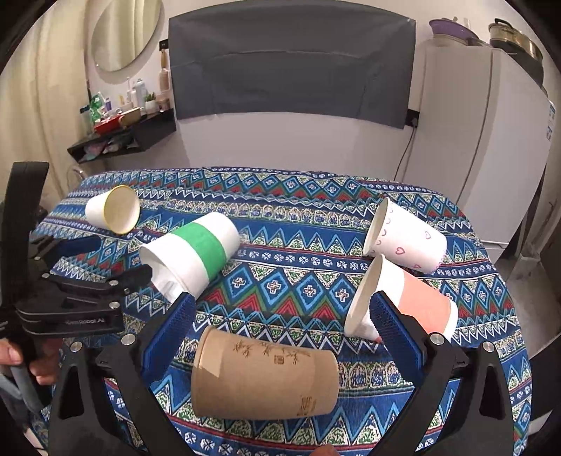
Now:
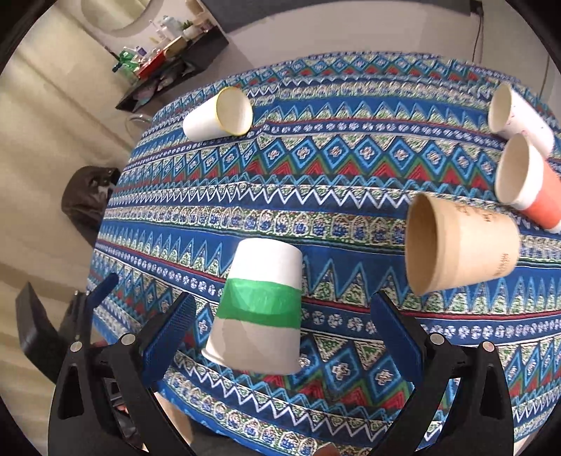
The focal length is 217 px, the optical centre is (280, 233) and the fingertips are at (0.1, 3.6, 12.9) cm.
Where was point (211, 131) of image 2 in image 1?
[100, 222]
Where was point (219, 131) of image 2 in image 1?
[105, 225]
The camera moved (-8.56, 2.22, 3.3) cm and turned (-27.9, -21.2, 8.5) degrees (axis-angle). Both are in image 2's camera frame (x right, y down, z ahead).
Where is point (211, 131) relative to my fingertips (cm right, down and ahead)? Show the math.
In image 1: (100, 222)
Lens distortion: too large to triangulate
Depth ~ 25.9 cm
Right of the camera ~ -9.4 cm
Down from the camera ~ -13.9 cm
Offset = (right, down, depth) - fingertips = (-9.4, -13.9, 25.9) - (0.1, 3.6, 12.9) = (-9.5, -17.5, 13.0) cm
Between the fingers? no
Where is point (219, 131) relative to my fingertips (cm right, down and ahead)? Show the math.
In image 1: (105, 225)
Lens distortion: too large to triangulate
Depth ~ 25.4 cm
Right of the camera ~ -8.0 cm
Down from the camera ~ -13.5 cm
Offset = (right, down, depth) - fingertips = (-8.0, -13.5, 25.4) - (0.1, 3.6, 12.9) = (-8.1, -17.1, 12.5) cm
Between the fingers? no
